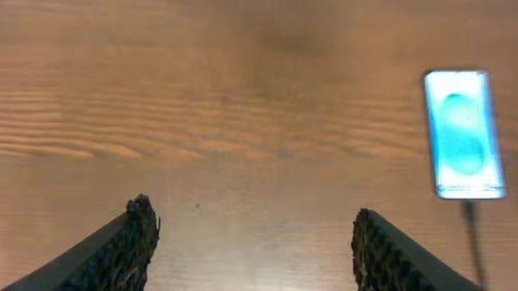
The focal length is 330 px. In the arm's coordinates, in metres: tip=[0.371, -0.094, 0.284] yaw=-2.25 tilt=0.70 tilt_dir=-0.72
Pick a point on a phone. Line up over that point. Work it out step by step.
Phone: pixel (465, 152)
Going straight down, the gripper lands at: (244, 199)
Gap right in the image ≈ 0.266 m
Gap up in the image ≈ 0.058 m
Image right, in the arm's axes = (cos(yaw), sin(yaw)) = (cos(-2.25), sin(-2.25)) = (-0.628, -0.778)
Image up, in the arm's axes = (-sin(yaw), cos(yaw)) = (0.778, -0.628)
Move = gap right × image right + gap up × image up = 0.266 × (-0.628, -0.778) + 0.058 × (0.778, -0.628) = (-0.122, -0.243) m
Target = tip + move = (0.371, -0.094) + (-0.122, -0.243) = (0.249, -0.337) m
Distance to move = √((-0.122)² + (-0.243)²) = 0.272 m
Lined up to begin with (within 0.02 m)? 0.272 ≥ 0.02, so no
